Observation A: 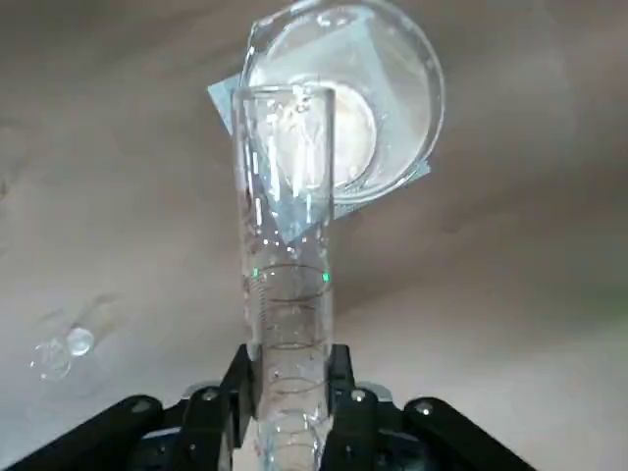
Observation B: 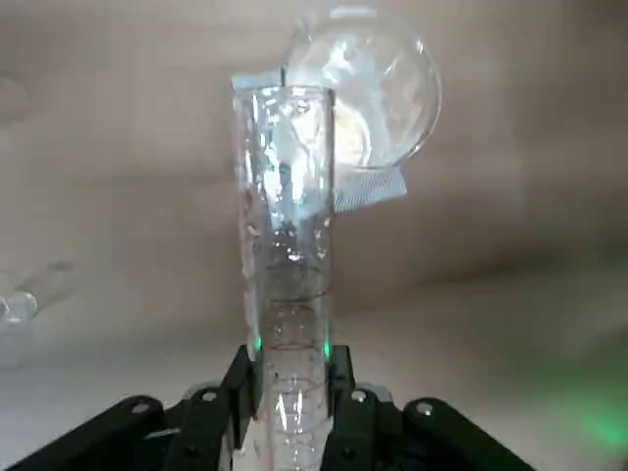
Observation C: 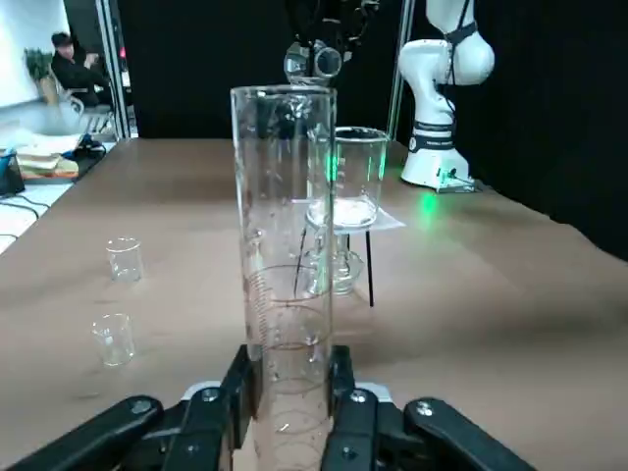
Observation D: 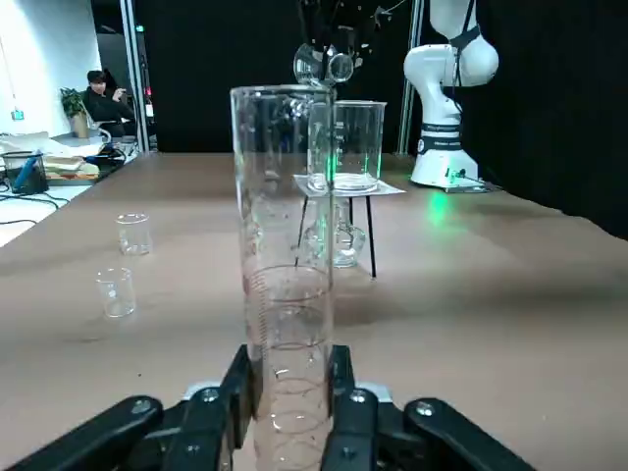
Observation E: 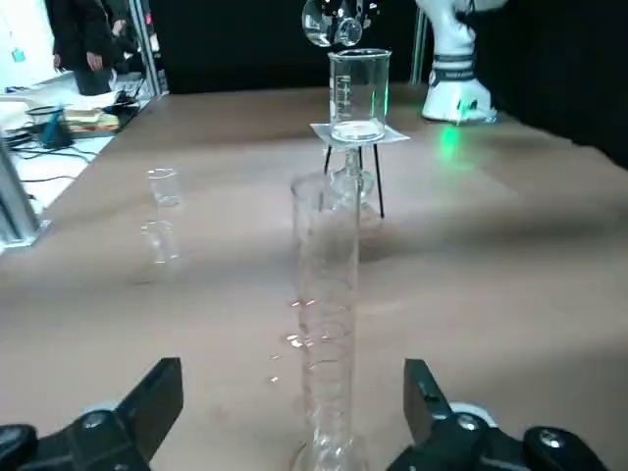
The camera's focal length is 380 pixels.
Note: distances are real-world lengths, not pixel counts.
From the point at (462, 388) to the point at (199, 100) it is 1480 millimetres.
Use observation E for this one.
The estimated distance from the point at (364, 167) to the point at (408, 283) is 325 millimetres.
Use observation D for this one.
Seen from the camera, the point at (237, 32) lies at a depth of 1489 millimetres.
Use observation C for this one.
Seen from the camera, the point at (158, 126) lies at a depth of 1546 millimetres.
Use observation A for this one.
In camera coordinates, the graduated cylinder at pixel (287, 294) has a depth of 115 millimetres.
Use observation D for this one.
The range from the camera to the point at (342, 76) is 525 millimetres.
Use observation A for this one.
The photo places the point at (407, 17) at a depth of 403 millimetres.
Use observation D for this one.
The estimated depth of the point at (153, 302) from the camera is 487 millimetres.
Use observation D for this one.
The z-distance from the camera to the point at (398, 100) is 1691 millimetres.
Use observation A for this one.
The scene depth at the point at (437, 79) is 412 millimetres.
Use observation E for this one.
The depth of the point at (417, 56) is 1658 millimetres.
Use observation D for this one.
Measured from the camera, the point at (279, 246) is 119 millimetres away.
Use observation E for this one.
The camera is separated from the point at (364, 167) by 742 millimetres.
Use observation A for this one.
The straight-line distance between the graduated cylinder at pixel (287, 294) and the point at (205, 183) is 323 millimetres.
